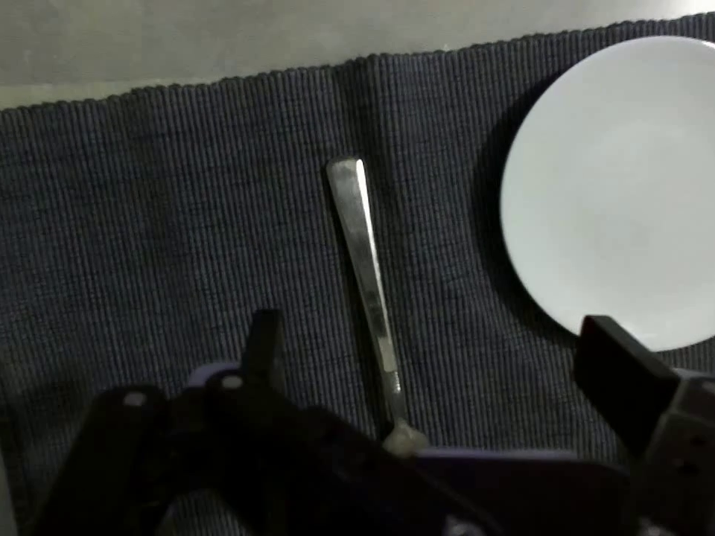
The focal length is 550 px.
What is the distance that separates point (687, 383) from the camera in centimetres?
12.3

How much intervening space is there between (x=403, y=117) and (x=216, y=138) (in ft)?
0.278

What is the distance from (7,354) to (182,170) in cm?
11.9

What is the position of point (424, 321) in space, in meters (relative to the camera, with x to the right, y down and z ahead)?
(0.031, 0.025, 0.254)

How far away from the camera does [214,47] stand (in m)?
0.243

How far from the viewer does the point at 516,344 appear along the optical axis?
10.19 inches

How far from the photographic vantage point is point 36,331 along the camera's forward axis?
0.247m

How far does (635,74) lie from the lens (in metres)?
0.247

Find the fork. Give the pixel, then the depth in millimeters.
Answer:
(367, 271), 250 millimeters

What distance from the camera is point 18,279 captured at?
0.800 ft

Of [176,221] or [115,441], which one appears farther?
[176,221]

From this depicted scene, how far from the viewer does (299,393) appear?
0.257 meters

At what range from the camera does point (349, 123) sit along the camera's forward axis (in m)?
0.248

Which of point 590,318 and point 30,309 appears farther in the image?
point 30,309

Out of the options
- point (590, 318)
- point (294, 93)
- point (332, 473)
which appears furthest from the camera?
point (294, 93)

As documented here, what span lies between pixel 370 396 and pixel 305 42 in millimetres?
166

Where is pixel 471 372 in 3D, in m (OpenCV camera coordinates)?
(0.053, 0.049, 0.258)

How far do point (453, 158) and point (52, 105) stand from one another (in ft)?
0.593
